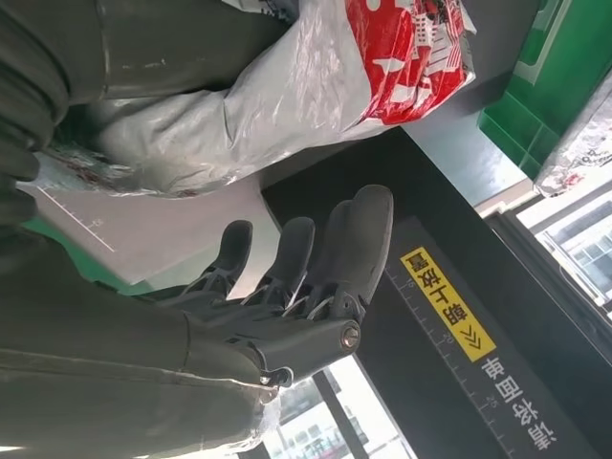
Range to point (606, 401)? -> 18.7 centimeters.
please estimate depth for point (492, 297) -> 21.5 centimeters.
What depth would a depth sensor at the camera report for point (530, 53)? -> 28.1 centimeters.
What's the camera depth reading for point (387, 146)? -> 26.8 centimeters.
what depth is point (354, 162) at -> 26.7 centimeters.
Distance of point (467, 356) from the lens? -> 20.5 centimeters.
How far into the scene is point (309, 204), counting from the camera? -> 25.9 centimeters.
